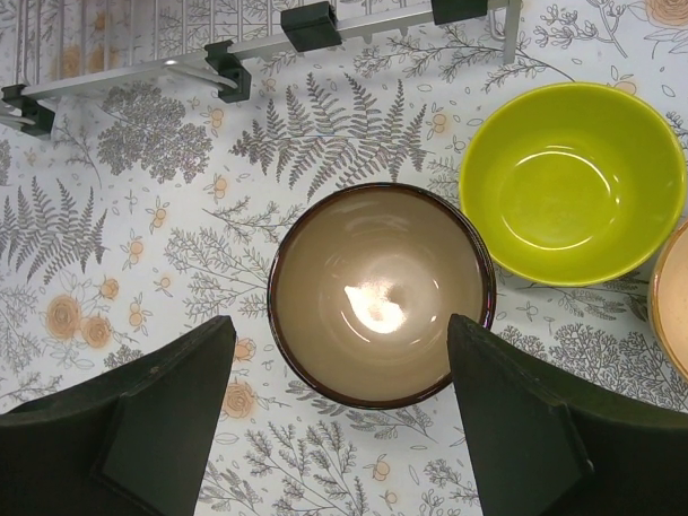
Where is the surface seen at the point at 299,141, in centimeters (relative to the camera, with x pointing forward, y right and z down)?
(34.5, -3.4, -9.0)

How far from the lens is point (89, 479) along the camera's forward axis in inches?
2.58

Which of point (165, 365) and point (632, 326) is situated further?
point (632, 326)

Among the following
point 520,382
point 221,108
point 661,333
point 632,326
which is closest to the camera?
point 520,382

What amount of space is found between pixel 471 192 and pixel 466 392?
16.3 centimetres

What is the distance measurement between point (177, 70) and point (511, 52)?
8.81 inches

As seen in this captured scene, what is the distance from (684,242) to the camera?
0.217 m

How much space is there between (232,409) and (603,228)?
0.941 feet

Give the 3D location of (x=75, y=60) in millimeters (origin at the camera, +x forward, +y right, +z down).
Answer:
(419, -254, -187)

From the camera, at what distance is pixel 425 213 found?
0.230m

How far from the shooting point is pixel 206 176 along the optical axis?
1.199ft

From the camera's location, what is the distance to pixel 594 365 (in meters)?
0.272

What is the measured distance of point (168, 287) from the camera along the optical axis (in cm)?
36.5

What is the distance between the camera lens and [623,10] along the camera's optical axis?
0.947 ft

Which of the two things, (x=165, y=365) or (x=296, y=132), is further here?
(x=296, y=132)

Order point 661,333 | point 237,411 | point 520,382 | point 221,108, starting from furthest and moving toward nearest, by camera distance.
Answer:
point 221,108
point 237,411
point 661,333
point 520,382

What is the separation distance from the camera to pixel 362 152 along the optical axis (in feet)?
1.081

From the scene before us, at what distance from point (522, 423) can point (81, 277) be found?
408 mm

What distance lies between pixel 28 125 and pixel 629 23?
0.442 metres

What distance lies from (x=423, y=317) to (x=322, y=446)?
0.129m

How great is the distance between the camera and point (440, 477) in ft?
0.953

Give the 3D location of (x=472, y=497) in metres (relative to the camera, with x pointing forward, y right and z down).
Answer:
(0.284, 0.084, 0.156)

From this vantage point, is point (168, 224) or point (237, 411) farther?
point (168, 224)
